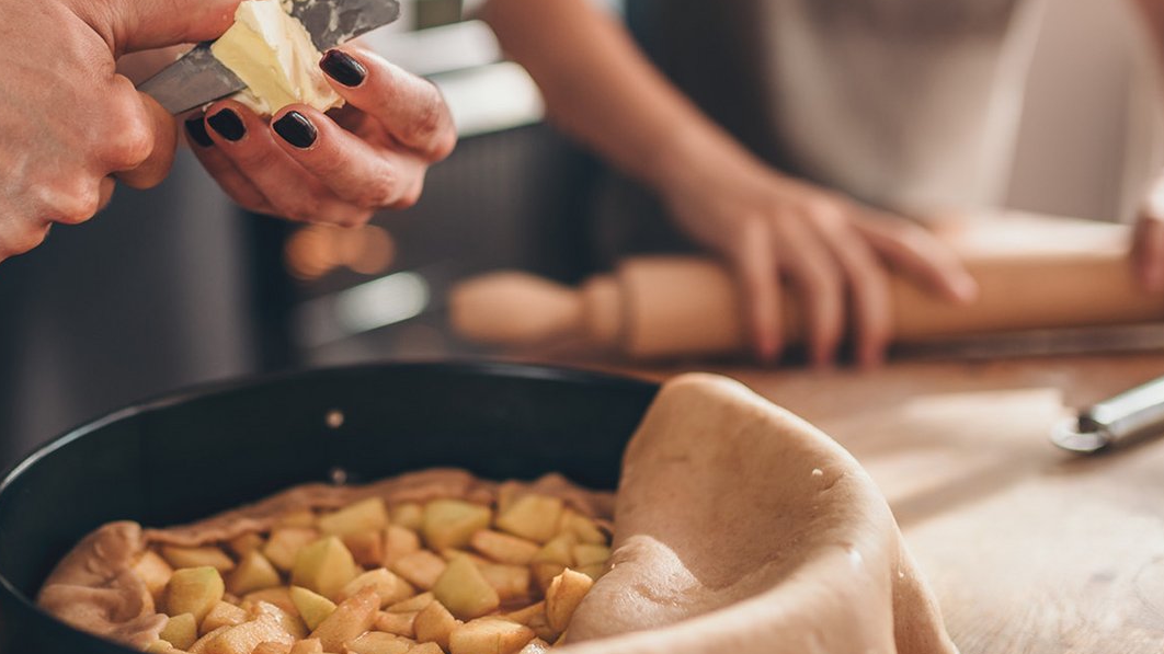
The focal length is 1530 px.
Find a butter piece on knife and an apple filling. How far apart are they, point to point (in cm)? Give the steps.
Butter piece on knife: at (275, 55), depth ≈ 47.8 cm
Apple filling: at (365, 585), depth ≈ 49.7 cm
Offset across the image ≈ 17.1 cm
Depth offset = 49.7 − 47.8 = 1.9 cm
Total distance = √(offset across the image² + depth offset²) = √(17.1² + 1.9²) = 17.2 cm
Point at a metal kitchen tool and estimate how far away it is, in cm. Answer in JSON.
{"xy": [163, 84], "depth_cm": 49.8}
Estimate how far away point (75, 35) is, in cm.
45.3
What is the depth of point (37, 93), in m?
0.448
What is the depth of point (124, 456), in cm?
54.8
